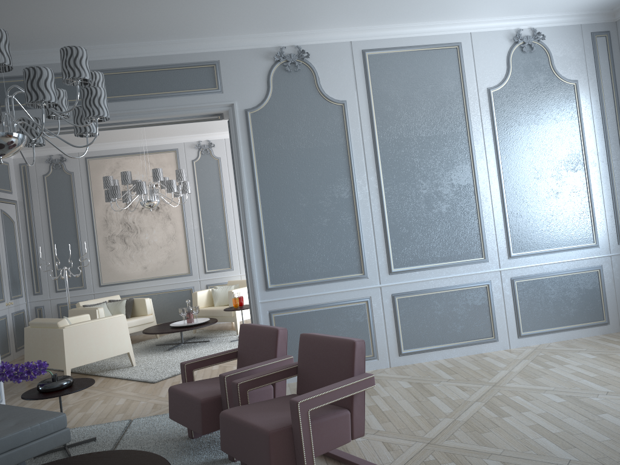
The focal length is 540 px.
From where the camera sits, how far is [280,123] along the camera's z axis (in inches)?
168

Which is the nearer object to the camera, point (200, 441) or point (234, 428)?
point (234, 428)

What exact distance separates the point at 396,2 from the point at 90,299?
5.84 metres

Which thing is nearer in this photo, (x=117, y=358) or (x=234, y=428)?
(x=234, y=428)

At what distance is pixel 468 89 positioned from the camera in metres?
4.48

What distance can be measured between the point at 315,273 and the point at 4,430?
233 centimetres

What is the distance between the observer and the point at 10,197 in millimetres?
7233

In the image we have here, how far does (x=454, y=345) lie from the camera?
438 cm

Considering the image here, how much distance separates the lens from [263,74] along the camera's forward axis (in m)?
4.27

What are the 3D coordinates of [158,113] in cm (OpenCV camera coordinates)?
(-117, -85, 417)

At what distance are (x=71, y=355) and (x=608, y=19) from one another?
5.68 m

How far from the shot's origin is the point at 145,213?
25.1 feet

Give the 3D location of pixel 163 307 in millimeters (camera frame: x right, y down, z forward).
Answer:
(-2092, 1208, 7651)

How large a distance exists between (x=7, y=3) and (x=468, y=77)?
11.1ft

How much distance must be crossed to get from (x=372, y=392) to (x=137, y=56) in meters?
3.07

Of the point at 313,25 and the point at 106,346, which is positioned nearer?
the point at 313,25

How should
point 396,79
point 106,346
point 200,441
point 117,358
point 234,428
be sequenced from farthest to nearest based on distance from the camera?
point 117,358
point 106,346
point 396,79
point 200,441
point 234,428

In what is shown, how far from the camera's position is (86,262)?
7.54 metres

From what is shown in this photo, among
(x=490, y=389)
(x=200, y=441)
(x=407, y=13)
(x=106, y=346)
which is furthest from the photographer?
(x=106, y=346)

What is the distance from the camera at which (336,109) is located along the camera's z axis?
171 inches

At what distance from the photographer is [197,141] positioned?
7781 mm

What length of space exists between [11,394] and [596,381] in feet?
15.9

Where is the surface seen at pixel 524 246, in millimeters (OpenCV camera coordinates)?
(1798, 193, 4498)
